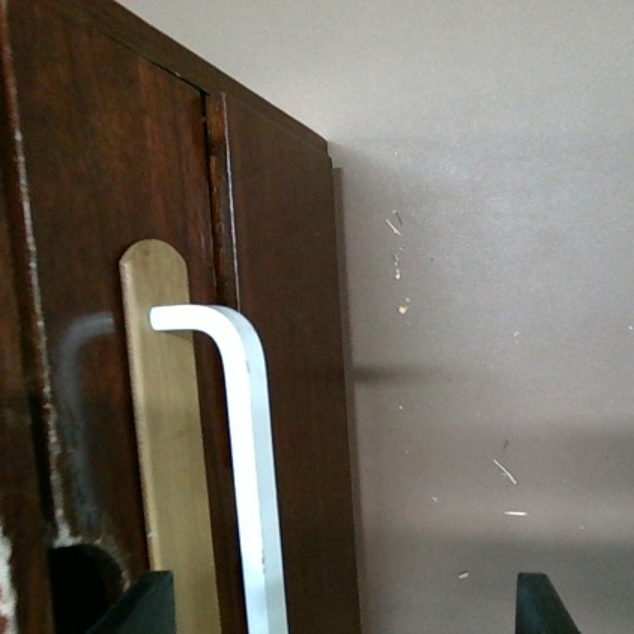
Operator: am i left of the white bar handle located at column 253, row 511
Yes or no?
Robot: no
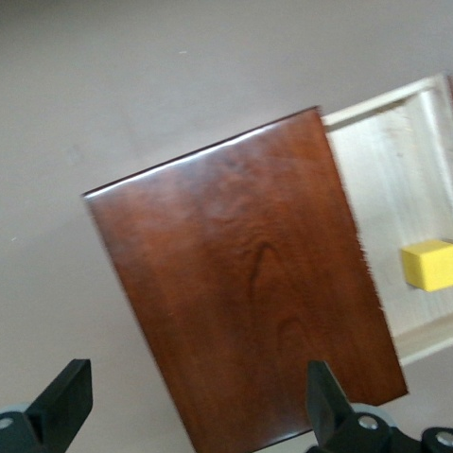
Operator: am i left of the box located at column 239, row 274
Yes or no?
Robot: yes
